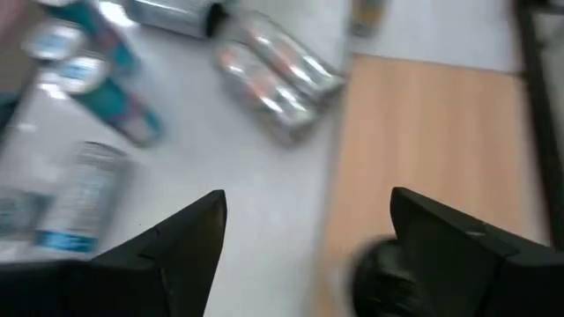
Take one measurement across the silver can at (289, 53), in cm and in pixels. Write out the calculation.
Actual size ≈ 4.3 cm
Endpoints: (276, 69), (299, 43)
Apparent size = √((299 - 276)² + (69 - 43)²) = 35 px
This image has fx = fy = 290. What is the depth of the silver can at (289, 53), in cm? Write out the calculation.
Distance from the camera = focal length × actual size / apparent size = 290 × 4.3 / 35 = 35.6 cm
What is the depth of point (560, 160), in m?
0.334
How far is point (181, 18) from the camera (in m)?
0.411
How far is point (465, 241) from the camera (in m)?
0.068
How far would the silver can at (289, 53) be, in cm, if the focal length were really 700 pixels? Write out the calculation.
Distance from the camera = focal length × actual size / apparent size = 700 × 4.3 / 35 = 86.0 cm
